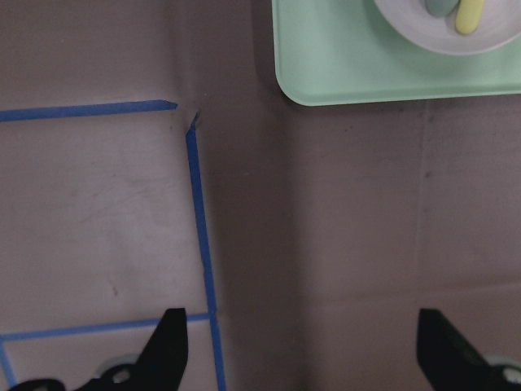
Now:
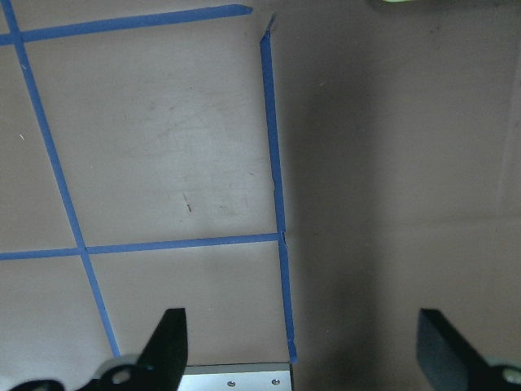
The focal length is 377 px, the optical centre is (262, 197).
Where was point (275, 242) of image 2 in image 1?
[207, 321]
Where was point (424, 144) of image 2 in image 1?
[344, 227]
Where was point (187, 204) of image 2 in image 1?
[113, 287]
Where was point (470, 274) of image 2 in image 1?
[392, 342]
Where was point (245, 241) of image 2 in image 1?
hidden
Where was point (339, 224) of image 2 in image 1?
[268, 302]
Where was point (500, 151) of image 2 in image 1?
[412, 233]
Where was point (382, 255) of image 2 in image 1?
[310, 329]
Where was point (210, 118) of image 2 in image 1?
[136, 205]
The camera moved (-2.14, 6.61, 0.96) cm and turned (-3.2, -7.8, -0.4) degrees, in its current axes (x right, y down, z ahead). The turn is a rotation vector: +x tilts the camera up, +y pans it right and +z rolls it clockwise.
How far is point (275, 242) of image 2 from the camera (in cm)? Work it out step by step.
Same point in image 1: (207, 321)
Lens distortion: small
Without the rotation = (207, 321) rotated by (3.2, 7.8, 0.4) degrees = (258, 297)
Disparity in y = 297 - 242 = 55 px
Pixels from centre = 297 - 197 = 100 px
Depth = (focal length · move down - pixels from centre · move ahead) / disparity = (377 · 6.61 - 100 · 0.96) / 55 = (2491.97 - 96) / 55 = 2395.97 / 55 = 43.6 cm
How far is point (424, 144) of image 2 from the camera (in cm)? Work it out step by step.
Same point in image 1: (344, 227)
Lens distortion: small
Without the rotation = (344, 227) rotated by (3.2, 7.8, 0.4) degrees = (399, 207)
Disparity in y = 207 - 144 = 63 px
Pixels from centre = 207 - 197 = 10 px
Depth = (focal length · move down - pixels from centre · move ahead) / disparity = (377 · 6.61 - 10 · 0.96) / 63 = (2491.97 - 9.6) / 63 = 2482.37 / 63 = 39.4 cm
